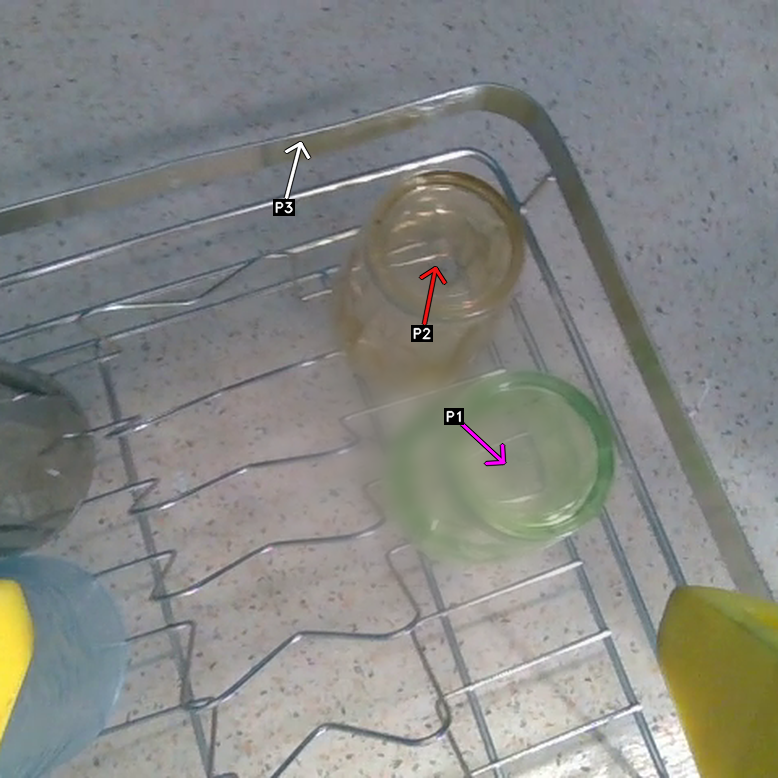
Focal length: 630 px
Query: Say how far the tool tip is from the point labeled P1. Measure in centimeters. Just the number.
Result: 11.9
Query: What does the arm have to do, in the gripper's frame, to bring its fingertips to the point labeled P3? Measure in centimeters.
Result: left by 2.2 / up by 3.9 / forward by 26.4
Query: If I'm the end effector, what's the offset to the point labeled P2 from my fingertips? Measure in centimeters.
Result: right by 3.1 / up by 1.2 / forward by 14.1
